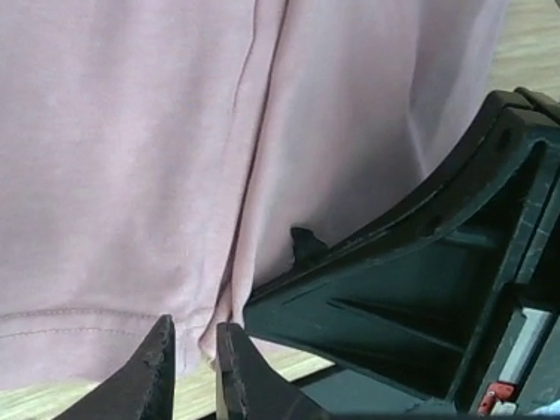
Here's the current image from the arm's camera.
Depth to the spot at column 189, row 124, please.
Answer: 19.6 cm
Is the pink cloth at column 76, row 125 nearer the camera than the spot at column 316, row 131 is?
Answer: Yep
